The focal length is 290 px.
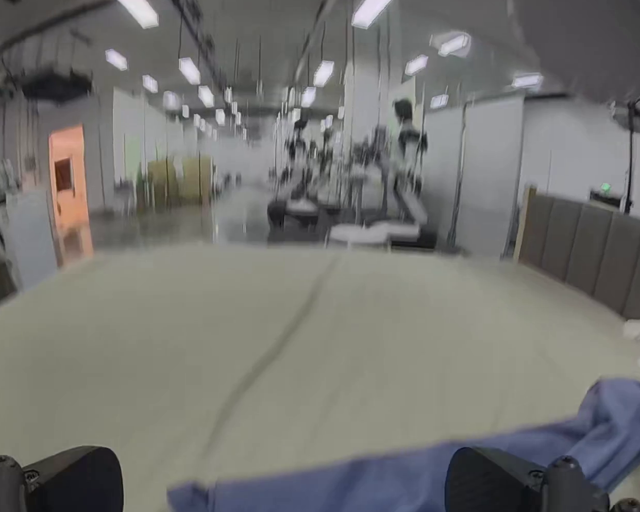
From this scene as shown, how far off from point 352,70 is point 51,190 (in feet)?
24.710

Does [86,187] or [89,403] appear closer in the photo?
[89,403]

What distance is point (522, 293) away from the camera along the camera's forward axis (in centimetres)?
83.2

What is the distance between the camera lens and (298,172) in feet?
12.689

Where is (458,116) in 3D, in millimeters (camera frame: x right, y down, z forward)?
(1774, -1821, 3290)

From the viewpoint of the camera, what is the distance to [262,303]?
613 millimetres

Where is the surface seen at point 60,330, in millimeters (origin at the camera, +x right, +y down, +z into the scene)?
(-531, 130, 427)

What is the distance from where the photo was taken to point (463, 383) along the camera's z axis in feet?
1.259

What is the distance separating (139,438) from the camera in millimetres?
234

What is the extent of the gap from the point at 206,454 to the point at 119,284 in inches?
25.17

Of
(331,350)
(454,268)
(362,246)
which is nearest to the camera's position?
(331,350)

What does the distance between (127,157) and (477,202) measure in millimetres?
7336

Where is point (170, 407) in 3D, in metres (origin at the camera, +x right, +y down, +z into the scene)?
(-0.181, 0.181, 0.291)

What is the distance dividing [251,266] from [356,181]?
131.60 inches

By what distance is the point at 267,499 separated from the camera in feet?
0.621

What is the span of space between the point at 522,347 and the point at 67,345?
89.5cm

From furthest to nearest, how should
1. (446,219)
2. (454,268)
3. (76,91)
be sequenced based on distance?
(76,91) → (446,219) → (454,268)

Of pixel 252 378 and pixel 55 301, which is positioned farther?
pixel 55 301

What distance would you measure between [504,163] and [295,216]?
8.538 feet

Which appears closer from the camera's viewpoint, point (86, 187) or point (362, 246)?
point (362, 246)

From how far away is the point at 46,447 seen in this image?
18.0 centimetres

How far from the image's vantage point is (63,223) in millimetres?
5414

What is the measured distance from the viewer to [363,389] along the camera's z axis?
1.193 feet
